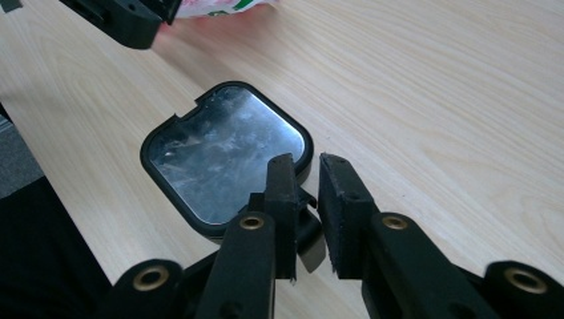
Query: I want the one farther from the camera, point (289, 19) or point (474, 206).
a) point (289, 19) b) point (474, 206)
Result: a
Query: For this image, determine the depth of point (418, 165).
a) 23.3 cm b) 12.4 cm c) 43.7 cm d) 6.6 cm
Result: a
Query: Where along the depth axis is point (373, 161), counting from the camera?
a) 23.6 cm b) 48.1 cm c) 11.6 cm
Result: a
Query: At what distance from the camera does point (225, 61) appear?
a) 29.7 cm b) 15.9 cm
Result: a
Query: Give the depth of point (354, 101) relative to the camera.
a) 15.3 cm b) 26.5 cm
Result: b
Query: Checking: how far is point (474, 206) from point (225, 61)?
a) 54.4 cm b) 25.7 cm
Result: b
